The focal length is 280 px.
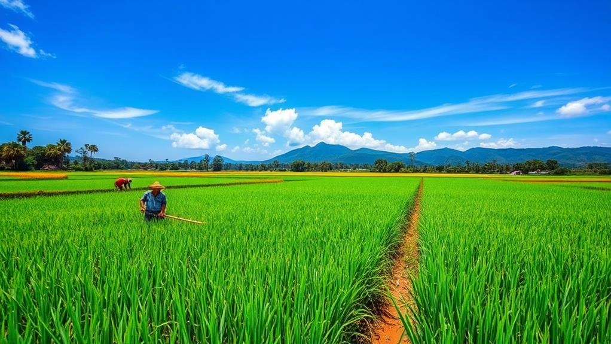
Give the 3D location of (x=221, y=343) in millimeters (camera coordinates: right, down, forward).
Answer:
(-518, 1059, 1711)

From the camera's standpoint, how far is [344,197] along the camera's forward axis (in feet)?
44.3

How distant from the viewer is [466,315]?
2078 millimetres

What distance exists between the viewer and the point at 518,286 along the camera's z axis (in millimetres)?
3064

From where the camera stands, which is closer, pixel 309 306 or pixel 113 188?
pixel 309 306

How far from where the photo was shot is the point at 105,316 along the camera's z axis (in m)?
1.81

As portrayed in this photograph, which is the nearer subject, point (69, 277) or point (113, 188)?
point (69, 277)

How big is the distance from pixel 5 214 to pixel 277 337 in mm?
10642

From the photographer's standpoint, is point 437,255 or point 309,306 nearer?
point 309,306

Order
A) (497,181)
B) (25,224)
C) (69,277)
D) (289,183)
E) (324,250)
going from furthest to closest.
(497,181), (289,183), (25,224), (324,250), (69,277)

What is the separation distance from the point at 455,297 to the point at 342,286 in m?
0.97

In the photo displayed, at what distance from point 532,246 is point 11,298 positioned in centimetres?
595

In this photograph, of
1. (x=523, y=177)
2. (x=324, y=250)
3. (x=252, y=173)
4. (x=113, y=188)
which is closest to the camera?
(x=324, y=250)

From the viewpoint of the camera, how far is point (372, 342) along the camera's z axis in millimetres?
3016

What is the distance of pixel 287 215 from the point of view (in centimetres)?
721

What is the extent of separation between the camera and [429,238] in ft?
16.0

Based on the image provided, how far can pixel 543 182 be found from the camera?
40406 millimetres

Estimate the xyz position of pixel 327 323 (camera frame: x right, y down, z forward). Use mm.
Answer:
(167, 1157, 2121)

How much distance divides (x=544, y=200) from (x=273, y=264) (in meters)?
14.9

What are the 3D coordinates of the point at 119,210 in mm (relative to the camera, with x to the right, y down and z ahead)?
(-5816, 1199, 8688)

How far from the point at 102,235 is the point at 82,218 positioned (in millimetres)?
3140

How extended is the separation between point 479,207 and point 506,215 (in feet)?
6.36

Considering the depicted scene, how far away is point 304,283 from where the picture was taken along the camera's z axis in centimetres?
221
